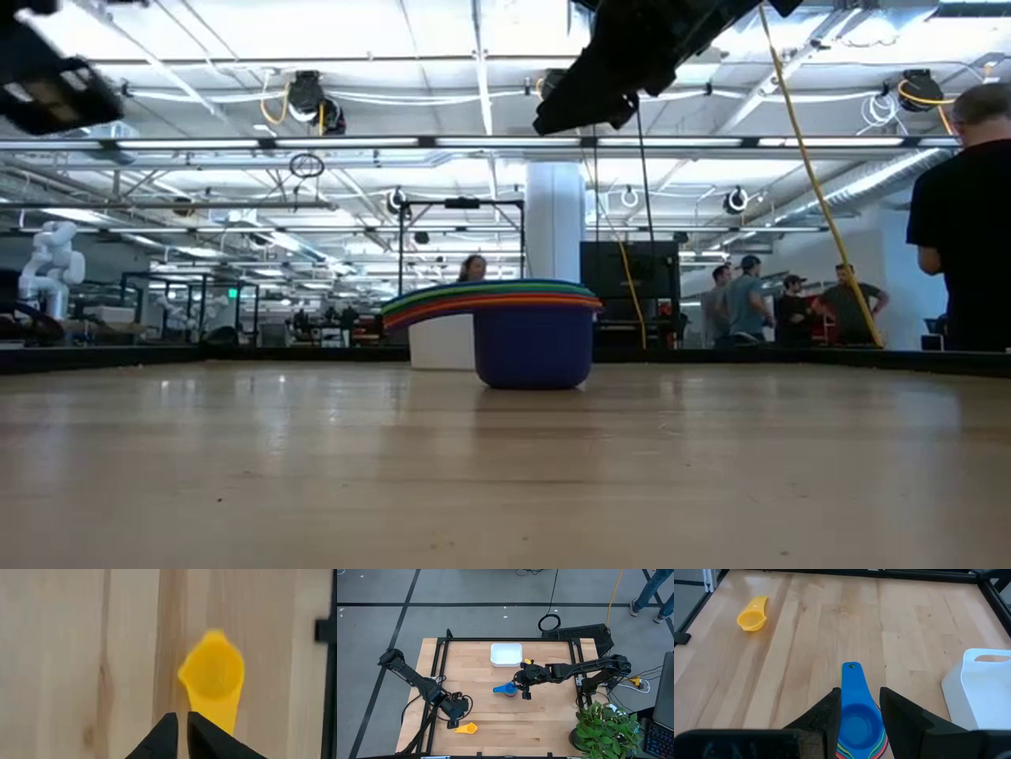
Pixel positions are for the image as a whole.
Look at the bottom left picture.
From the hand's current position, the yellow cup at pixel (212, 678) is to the right.
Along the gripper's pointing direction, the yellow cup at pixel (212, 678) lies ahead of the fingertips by 9.9 centimetres.
